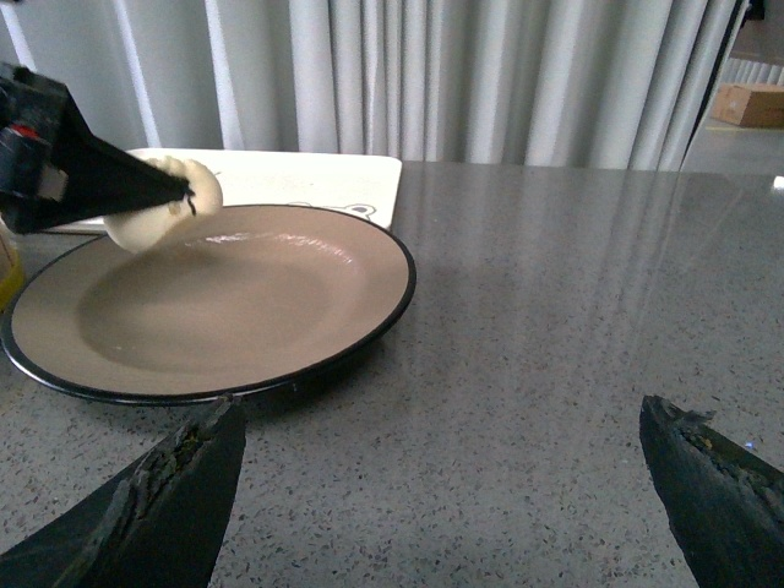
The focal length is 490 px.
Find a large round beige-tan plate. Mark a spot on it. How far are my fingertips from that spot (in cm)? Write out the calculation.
Where the fingertips would meet: at (430, 409), depth ≈ 10.0 cm
Large round beige-tan plate: at (273, 293), depth ≈ 32.3 cm
Forward = object depth - fingertip depth = 32.3 - 10.0 = 22.3 cm
Right of the fingertips ≈ -8.6 cm
Down from the fingertips ≈ -2.7 cm
Distance = sqrt(forward^2 + right^2 + down^2) = sqrt(22.3^2 + (-8.6)^2 + (-2.7)^2) = 24.1 cm
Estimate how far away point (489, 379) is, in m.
0.285
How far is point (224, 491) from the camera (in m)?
0.090
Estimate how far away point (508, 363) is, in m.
0.299
